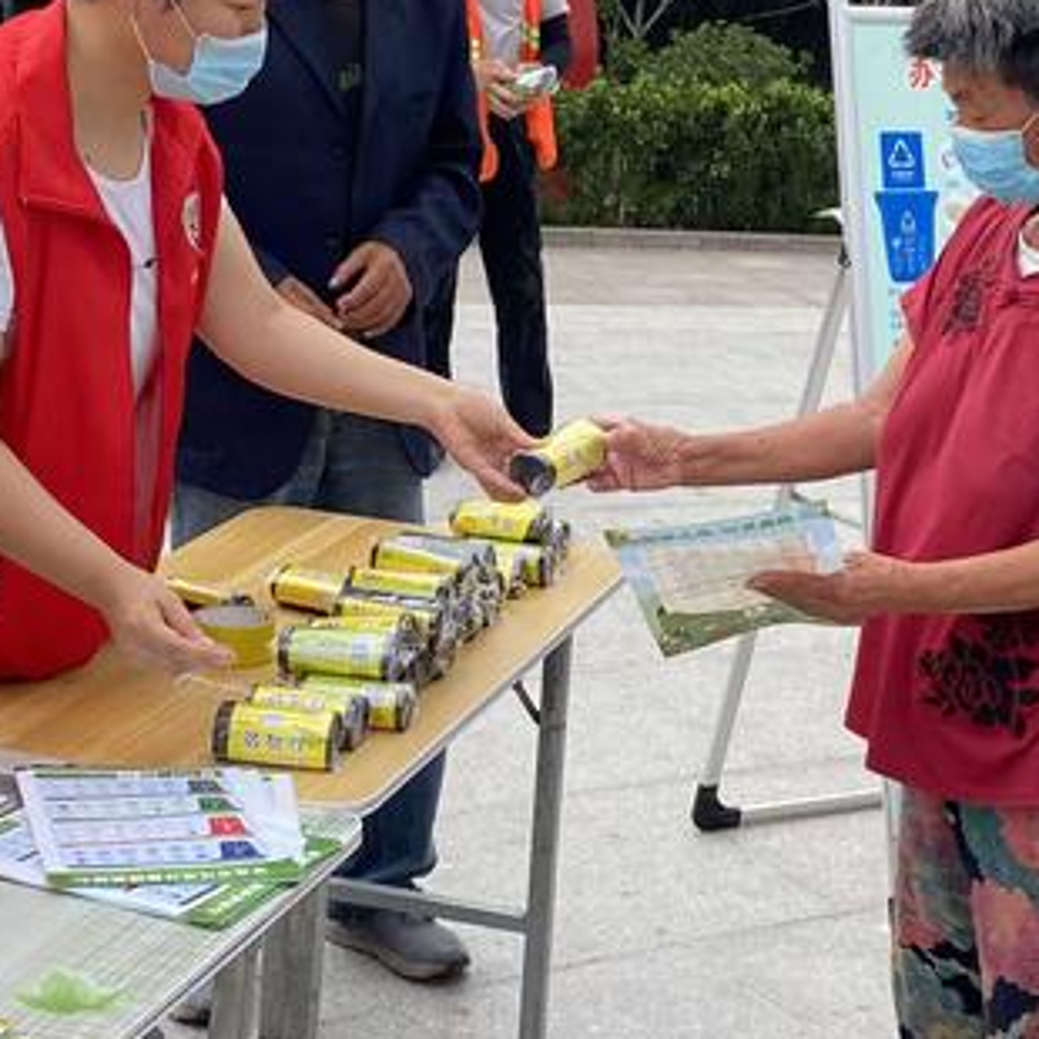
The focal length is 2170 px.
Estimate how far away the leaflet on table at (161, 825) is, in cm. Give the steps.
Edges: (27, 825), (302, 828)
Actual size ≈ 25.0 cm
Size in pixels = √((302 - 27)² + (828 - 825)²) = 275 px
Depth = focal length · actual size / size in pixels = 2170 · 25.0 / 275 = 197.3 cm
